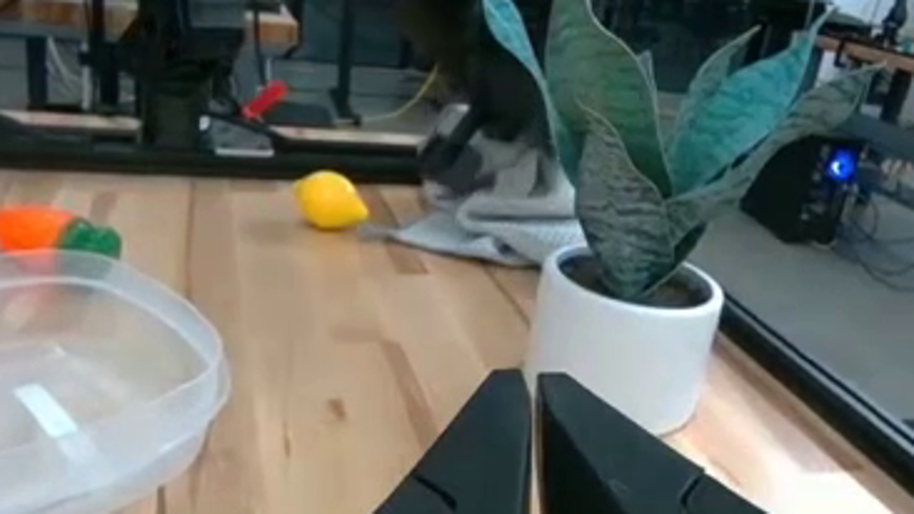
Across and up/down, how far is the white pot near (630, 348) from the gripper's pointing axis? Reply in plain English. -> In the gripper's own frame, pointing the fingers straight at the white pot near (630, 348) calls for a shift of 2.7 in to the right and 5.1 in down.
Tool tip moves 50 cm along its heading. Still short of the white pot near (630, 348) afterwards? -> no
